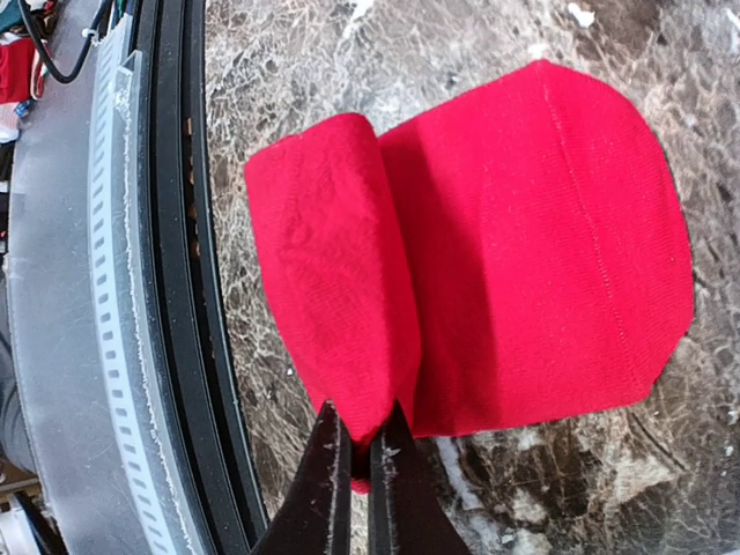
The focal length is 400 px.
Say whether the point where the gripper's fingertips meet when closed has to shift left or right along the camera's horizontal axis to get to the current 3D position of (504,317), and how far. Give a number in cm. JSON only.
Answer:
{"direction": "right", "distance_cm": 3.1}

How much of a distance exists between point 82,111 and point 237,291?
0.230 m

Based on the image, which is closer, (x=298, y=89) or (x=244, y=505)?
(x=298, y=89)

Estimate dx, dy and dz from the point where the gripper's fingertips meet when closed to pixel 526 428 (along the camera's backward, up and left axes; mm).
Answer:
(-4, -6, -39)

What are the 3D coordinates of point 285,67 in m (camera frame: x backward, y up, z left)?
(-0.123, 0.074, 0.026)

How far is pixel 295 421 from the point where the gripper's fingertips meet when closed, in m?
0.050

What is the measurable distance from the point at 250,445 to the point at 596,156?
14.1cm

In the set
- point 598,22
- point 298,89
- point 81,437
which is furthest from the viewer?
point 81,437

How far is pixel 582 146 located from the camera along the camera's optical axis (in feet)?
0.236

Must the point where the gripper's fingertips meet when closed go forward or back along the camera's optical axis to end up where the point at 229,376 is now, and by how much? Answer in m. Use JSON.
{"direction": "forward", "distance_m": 0.059}

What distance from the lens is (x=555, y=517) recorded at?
7.9cm

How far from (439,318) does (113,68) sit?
0.256 meters

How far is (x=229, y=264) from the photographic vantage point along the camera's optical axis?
0.138 m

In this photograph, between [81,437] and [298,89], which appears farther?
[81,437]

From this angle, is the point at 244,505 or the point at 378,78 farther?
the point at 244,505

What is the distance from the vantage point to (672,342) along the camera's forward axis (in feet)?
0.215

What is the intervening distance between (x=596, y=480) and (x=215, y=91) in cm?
18.4

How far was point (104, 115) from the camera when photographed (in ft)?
0.661

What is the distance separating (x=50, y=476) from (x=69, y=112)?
41.1cm

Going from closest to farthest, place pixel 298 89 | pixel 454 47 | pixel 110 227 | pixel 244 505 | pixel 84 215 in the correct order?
1. pixel 454 47
2. pixel 298 89
3. pixel 244 505
4. pixel 110 227
5. pixel 84 215

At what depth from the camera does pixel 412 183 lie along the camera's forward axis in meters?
0.092

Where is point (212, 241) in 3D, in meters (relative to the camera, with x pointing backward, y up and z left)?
(-0.143, 0.014, 0.055)

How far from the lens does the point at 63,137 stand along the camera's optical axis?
25.6cm

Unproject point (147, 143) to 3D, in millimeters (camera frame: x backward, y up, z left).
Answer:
(-174, 68, 107)

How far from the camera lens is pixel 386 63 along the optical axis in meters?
0.103

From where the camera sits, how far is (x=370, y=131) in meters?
0.081

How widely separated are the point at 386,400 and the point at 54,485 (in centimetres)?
49.8
